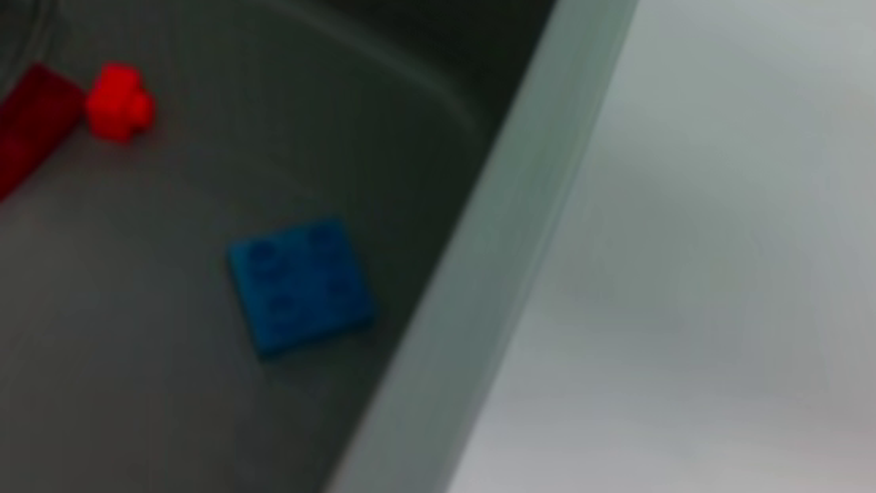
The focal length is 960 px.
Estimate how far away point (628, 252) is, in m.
0.294
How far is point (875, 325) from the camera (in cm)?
29.7
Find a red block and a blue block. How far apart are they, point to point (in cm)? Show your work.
Red block: at (119, 99), depth ≈ 27.4 cm
Blue block: at (303, 286), depth ≈ 26.0 cm
Offset in the image plane ≈ 7.5 cm
Depth offset = 27.4 - 26.0 = 1.4 cm
Total distance = √(offset in the image plane² + depth offset²) = √(7.5² + 1.4²) = 7.6 cm
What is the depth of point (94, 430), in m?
0.237
